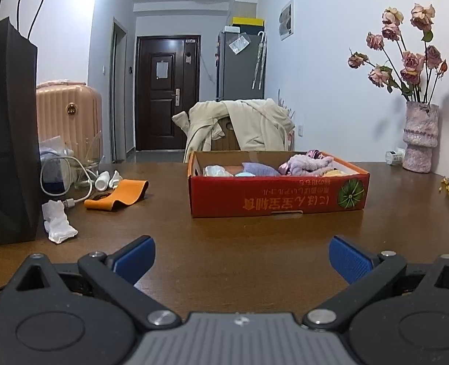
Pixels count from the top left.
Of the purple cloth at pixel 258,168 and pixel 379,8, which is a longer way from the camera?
pixel 379,8

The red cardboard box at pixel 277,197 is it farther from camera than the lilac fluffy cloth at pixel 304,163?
no

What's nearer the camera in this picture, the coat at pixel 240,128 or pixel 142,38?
coat at pixel 240,128

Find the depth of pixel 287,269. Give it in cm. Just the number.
30.8

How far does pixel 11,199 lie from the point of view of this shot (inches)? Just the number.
12.1

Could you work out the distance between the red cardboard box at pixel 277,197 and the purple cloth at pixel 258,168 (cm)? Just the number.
15.7

